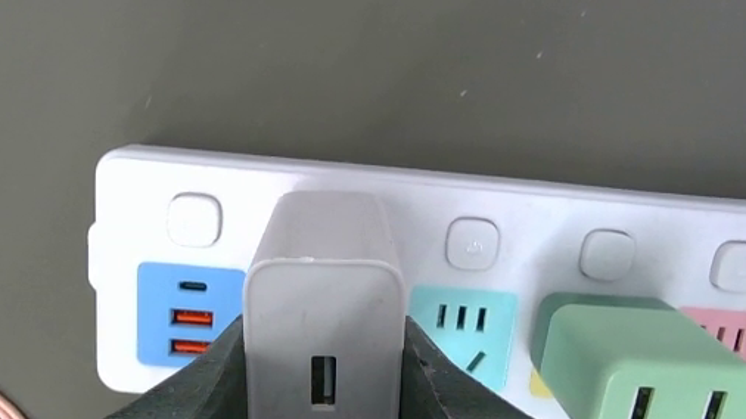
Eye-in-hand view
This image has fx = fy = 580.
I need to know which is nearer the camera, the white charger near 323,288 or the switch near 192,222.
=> The white charger
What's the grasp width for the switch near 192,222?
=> About 0.6 inches
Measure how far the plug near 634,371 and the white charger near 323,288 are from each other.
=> About 3.1 inches
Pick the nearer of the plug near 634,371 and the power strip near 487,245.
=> The plug
